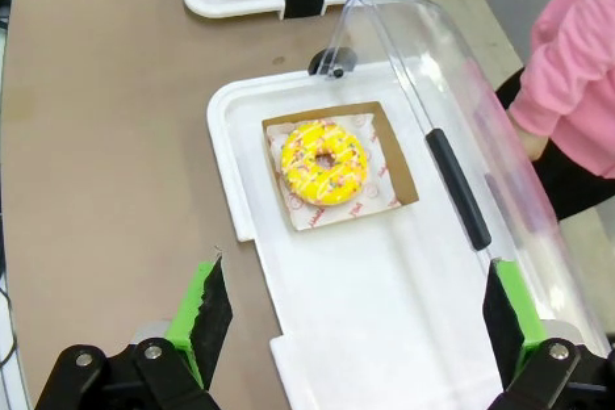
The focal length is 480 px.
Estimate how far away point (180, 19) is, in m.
0.58
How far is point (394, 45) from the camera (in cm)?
39.4
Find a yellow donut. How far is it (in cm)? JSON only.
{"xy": [323, 159], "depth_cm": 50.0}
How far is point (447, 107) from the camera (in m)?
0.37
